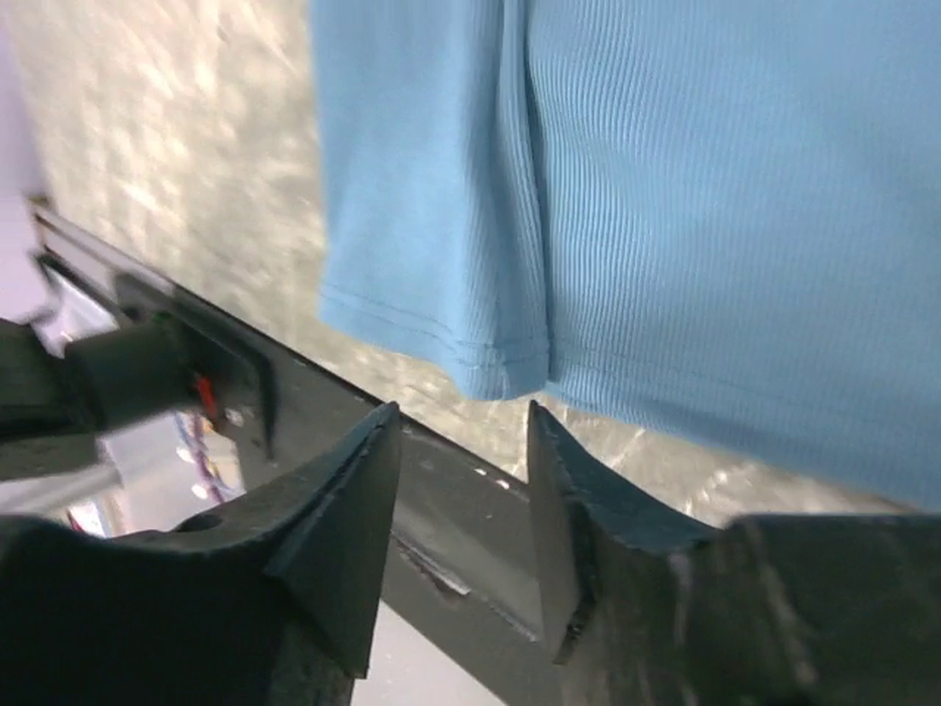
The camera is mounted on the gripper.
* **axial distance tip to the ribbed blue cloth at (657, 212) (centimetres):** 4
